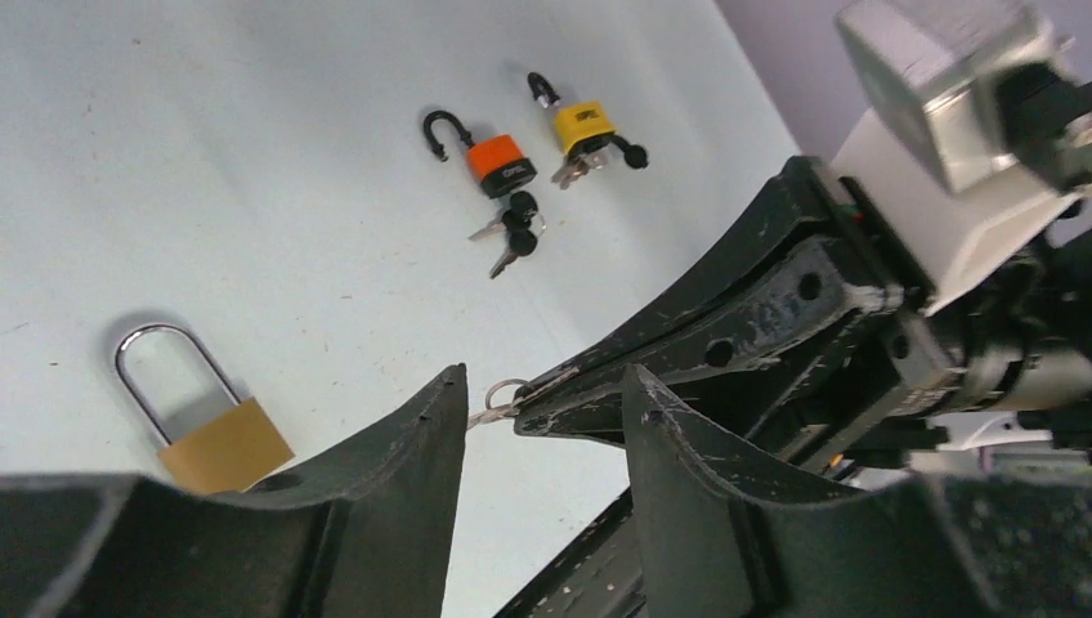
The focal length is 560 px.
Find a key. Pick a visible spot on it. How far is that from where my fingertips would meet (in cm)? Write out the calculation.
Where the fingertips would meet: pixel (544, 380), depth: about 14.9 cm
Key: pixel (520, 238), depth: about 45.3 cm
Forward = object depth - fingertip depth = 45.3 - 14.9 = 30.4 cm
Right of the fingertips: about -2.2 cm
Down from the fingertips: about -7.7 cm
Total distance = sqrt(forward^2 + right^2 + down^2) = sqrt(30.4^2 + (-2.2)^2 + (-7.7)^2) = 31.4 cm
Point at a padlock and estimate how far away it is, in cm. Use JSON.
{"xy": [225, 456], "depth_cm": 31.9}
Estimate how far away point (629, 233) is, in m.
0.515
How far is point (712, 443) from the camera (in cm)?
9.1
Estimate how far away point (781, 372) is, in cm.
16.5
